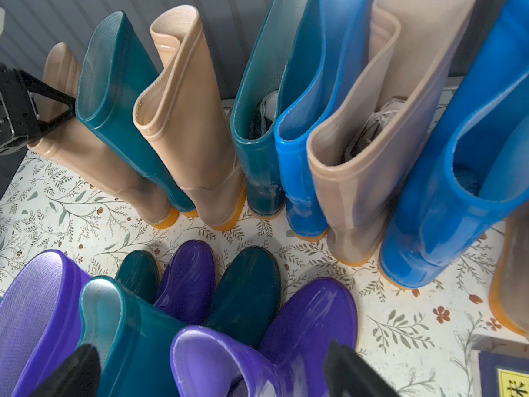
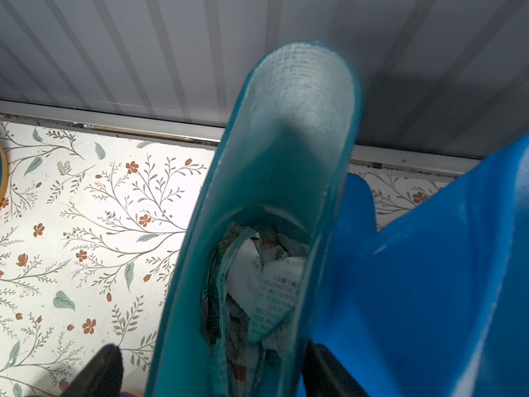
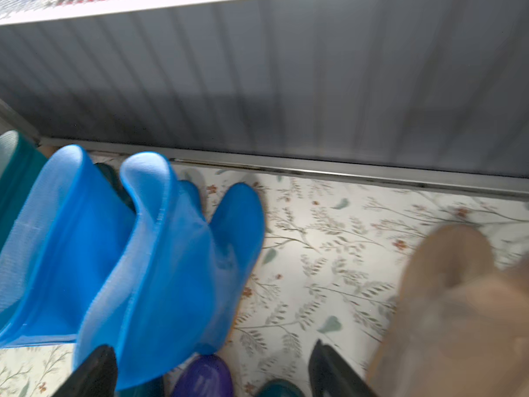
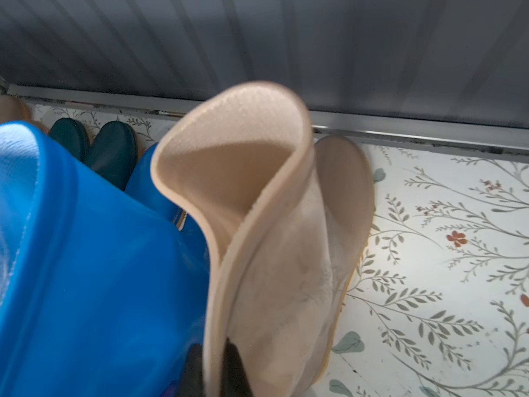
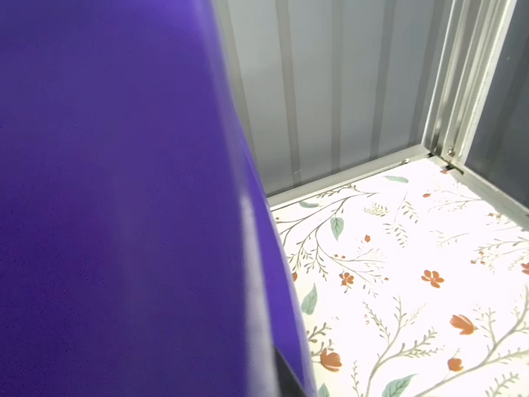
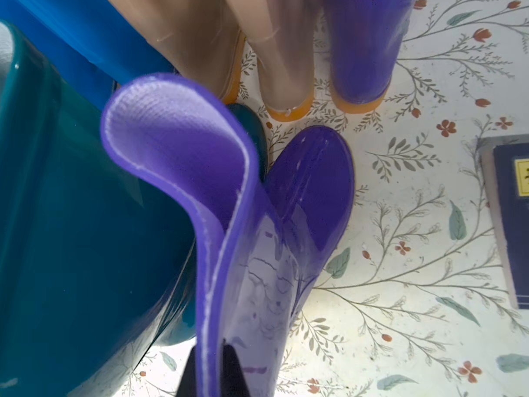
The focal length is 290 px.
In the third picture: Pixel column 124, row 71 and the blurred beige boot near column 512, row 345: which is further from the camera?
pixel column 124, row 71
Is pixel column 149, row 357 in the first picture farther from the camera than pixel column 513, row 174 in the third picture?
No
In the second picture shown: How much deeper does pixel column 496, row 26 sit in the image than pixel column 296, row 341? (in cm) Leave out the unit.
17.7
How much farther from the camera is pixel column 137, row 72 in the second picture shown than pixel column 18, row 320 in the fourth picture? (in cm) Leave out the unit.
24.9
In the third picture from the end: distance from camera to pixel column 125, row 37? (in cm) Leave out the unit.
34.4
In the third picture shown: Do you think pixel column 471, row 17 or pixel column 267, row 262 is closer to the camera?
pixel column 471, row 17
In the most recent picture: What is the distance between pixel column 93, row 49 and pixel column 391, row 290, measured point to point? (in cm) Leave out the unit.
33.9
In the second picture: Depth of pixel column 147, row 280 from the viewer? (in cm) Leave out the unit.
33.5
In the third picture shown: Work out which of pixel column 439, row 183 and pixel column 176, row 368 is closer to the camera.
pixel column 176, row 368
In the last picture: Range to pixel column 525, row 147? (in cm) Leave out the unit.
29.7
